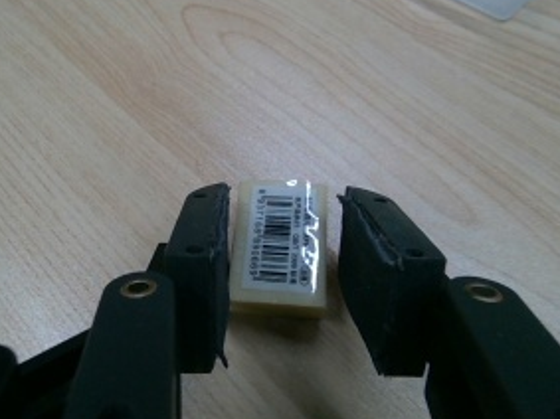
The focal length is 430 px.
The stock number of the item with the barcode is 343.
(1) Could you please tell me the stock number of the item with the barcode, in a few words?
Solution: Stock number 343
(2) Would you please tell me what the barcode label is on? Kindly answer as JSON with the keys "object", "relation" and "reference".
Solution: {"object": "barcode label", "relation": "on", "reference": "small cream block"}
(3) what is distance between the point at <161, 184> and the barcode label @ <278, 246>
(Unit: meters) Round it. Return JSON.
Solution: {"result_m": 0.05}
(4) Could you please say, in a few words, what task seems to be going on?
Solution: Gripping a small block
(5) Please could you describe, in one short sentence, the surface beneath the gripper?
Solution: It is a light surface with a wood-grain pattern.
